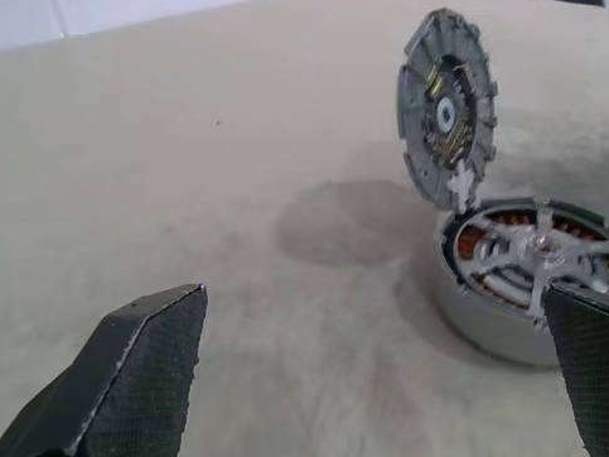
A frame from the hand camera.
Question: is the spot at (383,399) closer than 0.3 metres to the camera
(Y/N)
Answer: Y.

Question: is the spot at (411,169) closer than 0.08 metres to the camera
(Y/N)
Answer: N.

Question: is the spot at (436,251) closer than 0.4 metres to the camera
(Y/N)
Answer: Y.

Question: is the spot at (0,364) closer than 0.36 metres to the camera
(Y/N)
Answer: Y.

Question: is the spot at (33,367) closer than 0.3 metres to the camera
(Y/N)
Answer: Y.

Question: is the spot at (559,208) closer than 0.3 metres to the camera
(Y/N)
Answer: Y.

